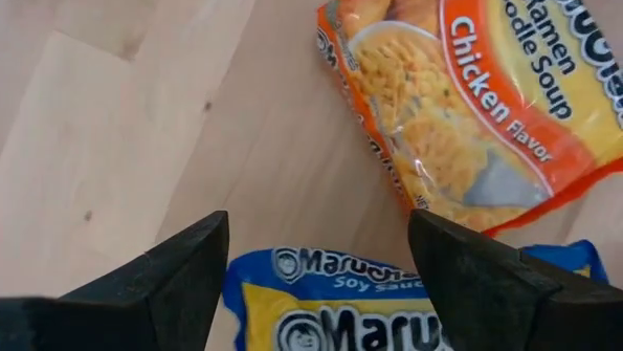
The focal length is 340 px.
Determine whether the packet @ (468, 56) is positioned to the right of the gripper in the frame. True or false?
true
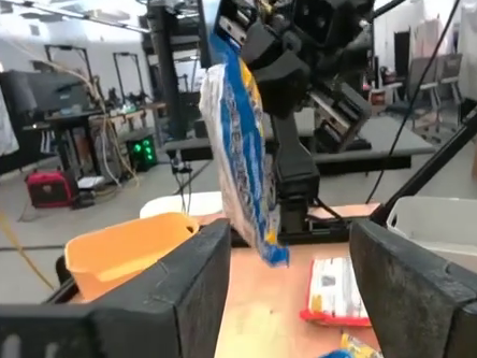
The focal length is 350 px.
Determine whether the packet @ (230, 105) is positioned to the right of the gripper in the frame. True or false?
false
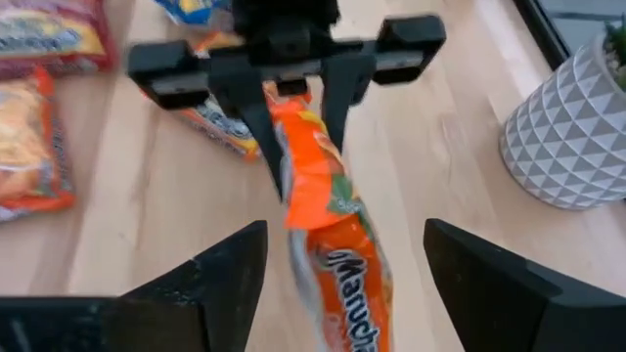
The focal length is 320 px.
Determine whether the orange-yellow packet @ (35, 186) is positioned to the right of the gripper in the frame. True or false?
false
